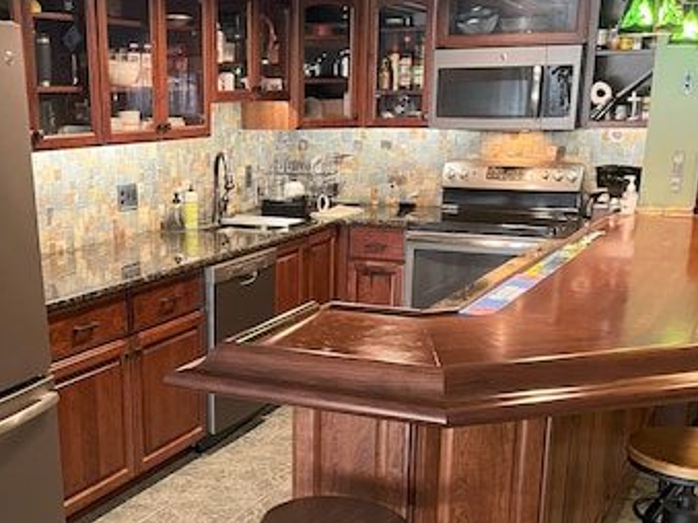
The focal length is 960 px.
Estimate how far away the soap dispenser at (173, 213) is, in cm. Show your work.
Edges: (174, 190), (177, 230)
Physical size ≈ 22.0 cm
Size in pixels = √((177 − 174)² + (230 − 190)²) = 40 px
Distance = focal length × physical size / size in pixels = 960 × 22.0 / 40 = 528.0 cm
